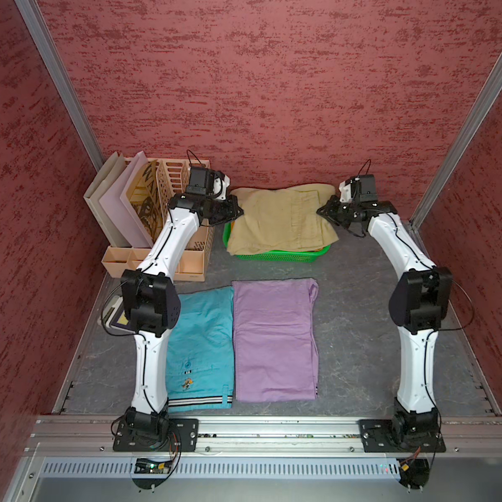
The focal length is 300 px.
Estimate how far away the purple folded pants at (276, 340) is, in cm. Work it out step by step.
True size ≈ 25.4 cm
Opposite edges: (234, 340), (319, 340)
Apparent size = 319 - 234 = 85 px
Depth = focal length × true size / apparent size = 300 × 25.4 / 85 = 89.6 cm
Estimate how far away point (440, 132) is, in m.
0.972
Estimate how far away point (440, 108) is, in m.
0.912
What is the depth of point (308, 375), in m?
0.832
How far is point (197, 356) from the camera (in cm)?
85.9
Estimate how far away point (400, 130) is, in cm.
96.4
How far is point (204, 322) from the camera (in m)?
0.925
